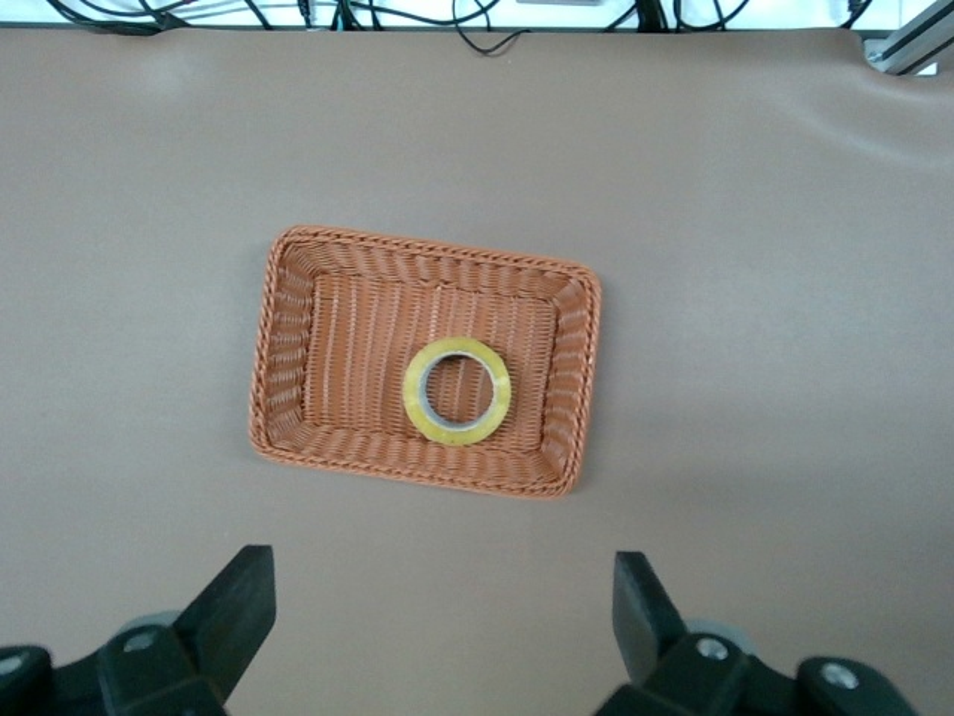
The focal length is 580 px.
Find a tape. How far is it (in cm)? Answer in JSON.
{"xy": [436, 428], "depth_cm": 60.1}
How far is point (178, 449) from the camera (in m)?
0.648
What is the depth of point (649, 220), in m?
0.649
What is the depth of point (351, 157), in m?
0.646
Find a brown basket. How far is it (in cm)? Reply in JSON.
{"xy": [355, 302], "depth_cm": 64.5}
